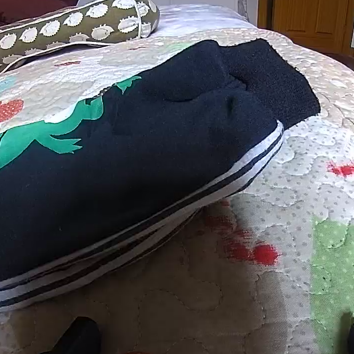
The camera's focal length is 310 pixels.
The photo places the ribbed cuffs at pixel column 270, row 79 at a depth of 5.4 in.
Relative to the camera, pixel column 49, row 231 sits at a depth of 5.1 in.
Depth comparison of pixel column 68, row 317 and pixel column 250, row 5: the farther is pixel column 250, row 5.
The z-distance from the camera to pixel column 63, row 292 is 4.4 in.
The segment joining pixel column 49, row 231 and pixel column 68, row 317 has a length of 1.6 in.
